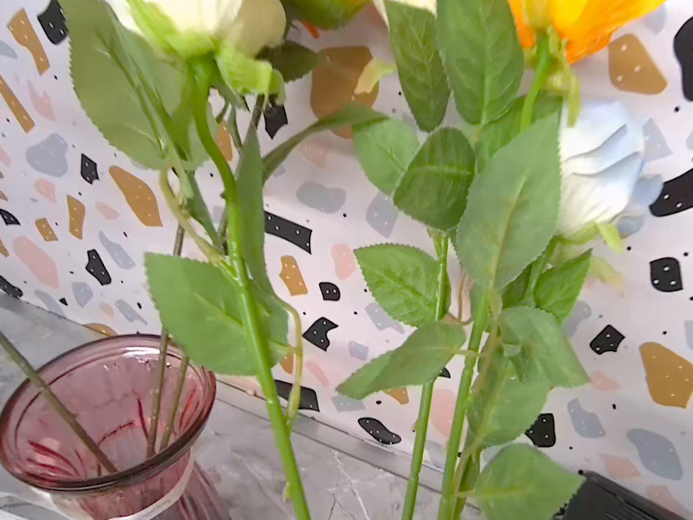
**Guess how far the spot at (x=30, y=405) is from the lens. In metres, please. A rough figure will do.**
Estimated at 0.30 metres.

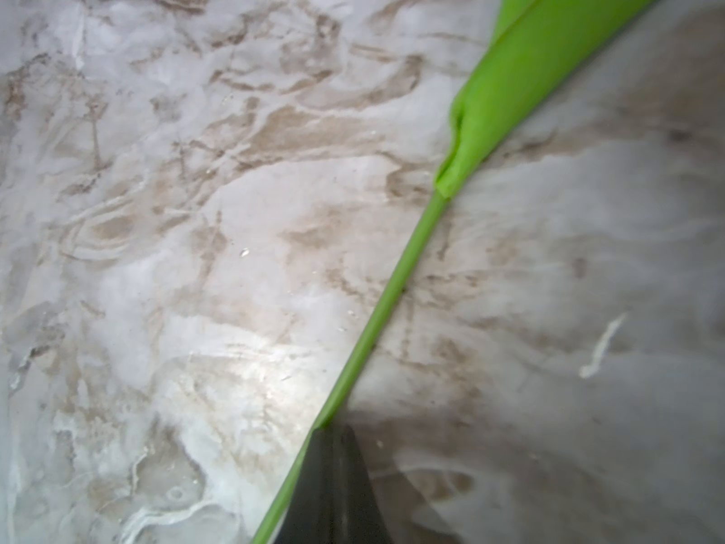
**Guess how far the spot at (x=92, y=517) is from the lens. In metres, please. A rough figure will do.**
Estimated at 0.12 metres.

